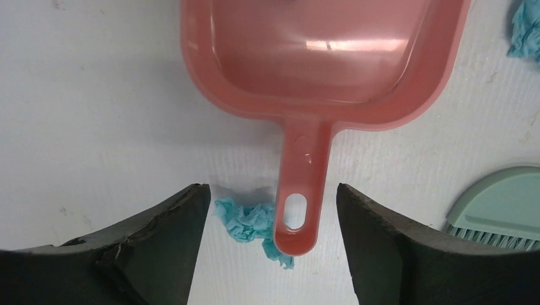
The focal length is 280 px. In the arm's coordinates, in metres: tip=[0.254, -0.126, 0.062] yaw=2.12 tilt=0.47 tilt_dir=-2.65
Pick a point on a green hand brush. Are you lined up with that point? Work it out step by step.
Green hand brush: pixel (493, 215)
Where the gripper would land: (274, 185)
Gap right in the image ≈ 0.165 m
Gap up in the image ≈ -0.044 m
Image right, in the arm's axes = (cos(yaw), sin(yaw)) = (cos(2.12), sin(2.12)) = (-0.522, 0.853)
Image up, in the arm's axes = (-sin(yaw), cos(yaw)) = (-0.853, -0.522)
Move = gap right × image right + gap up × image up = 0.165 × (-0.522, 0.853) + (-0.044) × (-0.853, -0.522) = (-0.049, 0.164) m
Target = tip + move = (0.254, -0.126) + (-0.049, 0.164) = (0.205, 0.038) m
Length of the move = √((-0.049)² + 0.164²) = 0.171 m
Lined up (within 0.02 m)? 0.171 ≥ 0.02, so no
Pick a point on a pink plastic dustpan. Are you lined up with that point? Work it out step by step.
Pink plastic dustpan: pixel (323, 66)
Where the gripper would land: (274, 185)
Gap right in the image ≈ 0.031 m
Gap up in the image ≈ 0.063 m
Image right, in the arm's axes = (cos(yaw), sin(yaw)) = (cos(2.12), sin(2.12)) = (-0.522, 0.853)
Image up, in the arm's axes = (-sin(yaw), cos(yaw)) = (-0.853, -0.522)
Move = gap right × image right + gap up × image up = 0.031 × (-0.522, 0.853) + 0.063 × (-0.853, -0.522) = (-0.070, -0.006) m
Target = tip + move = (0.254, -0.126) + (-0.070, -0.006) = (0.184, -0.132) m
Length of the move = √((-0.070)² + (-0.006)²) = 0.070 m
Lined up (within 0.02 m)? 0.070 ≥ 0.02, so no
